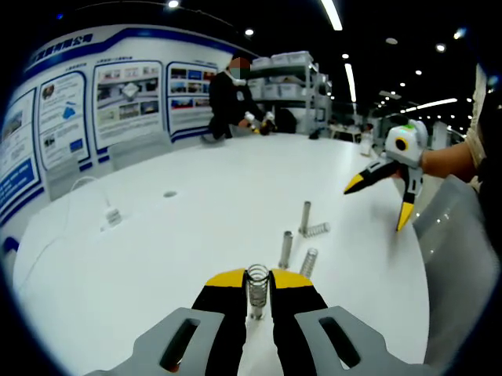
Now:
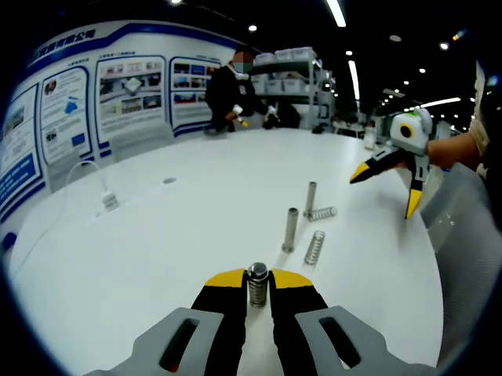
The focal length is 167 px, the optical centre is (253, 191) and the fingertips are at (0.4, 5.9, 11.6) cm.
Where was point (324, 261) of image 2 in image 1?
[318, 276]
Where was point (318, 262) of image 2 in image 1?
[311, 277]
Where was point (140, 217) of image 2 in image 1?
[144, 233]
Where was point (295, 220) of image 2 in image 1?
[290, 242]
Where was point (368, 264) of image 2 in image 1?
[358, 277]
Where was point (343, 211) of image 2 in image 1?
[337, 223]
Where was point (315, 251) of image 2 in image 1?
[309, 267]
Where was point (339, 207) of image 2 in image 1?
[332, 221]
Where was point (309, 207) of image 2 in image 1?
[304, 225]
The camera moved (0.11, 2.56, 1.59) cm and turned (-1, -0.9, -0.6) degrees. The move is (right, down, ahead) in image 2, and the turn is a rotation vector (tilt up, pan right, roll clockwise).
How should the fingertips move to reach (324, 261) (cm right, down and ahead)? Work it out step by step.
Same point in image 1: (318, 276)
Lens distortion: too large to triangulate
Depth ≈ 17.4 cm
Right of the camera ≈ 8.5 cm
Down from the camera ≈ 8.3 cm
From the fingertips = (right, down, depth) − fingertips = (8.5, 8.3, 17.4) − (0.4, 5.9, 11.6) = (8.1, 2.4, 5.8) cm
Would the fingertips close on that exact spot? no
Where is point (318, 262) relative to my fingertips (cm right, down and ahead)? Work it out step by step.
Same point in image 1: (311, 277)
Lens distortion: too large to triangulate
Depth ≈ 17.3 cm
Right of the camera ≈ 7.6 cm
Down from the camera ≈ 8.4 cm
From the fingertips = (right, down, depth) − fingertips = (7.6, 8.4, 17.3) − (0.4, 5.9, 11.6) = (7.2, 2.5, 5.7) cm
Would the fingertips close on that exact spot? no
